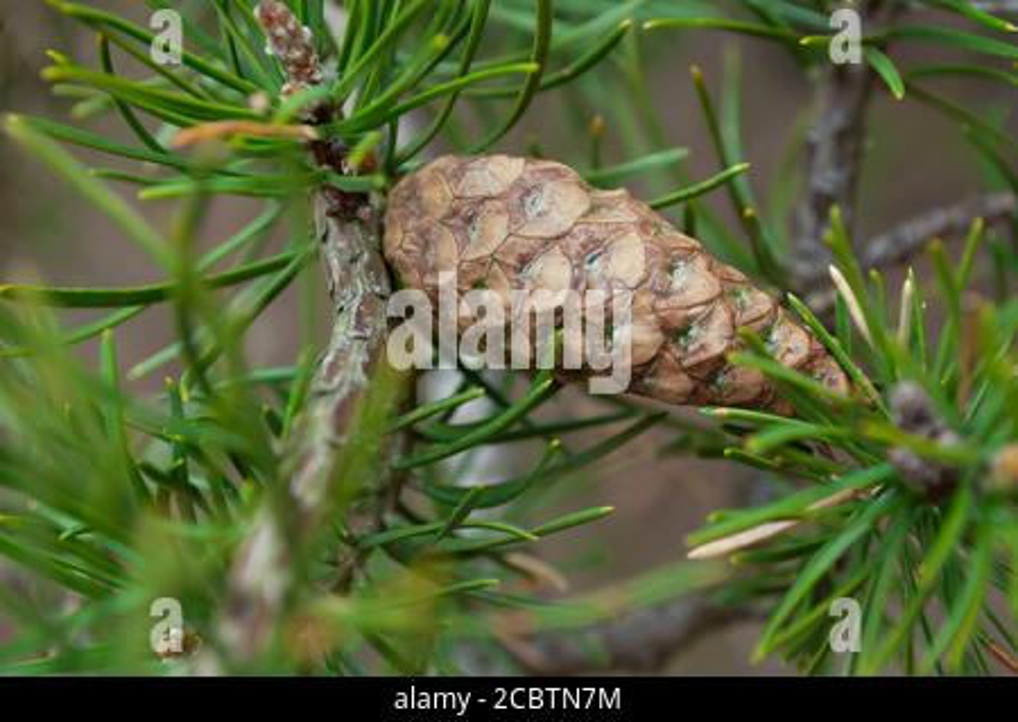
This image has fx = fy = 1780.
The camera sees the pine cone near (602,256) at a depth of 17.3 centimetres.
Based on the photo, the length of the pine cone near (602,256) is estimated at 4.8 centimetres.
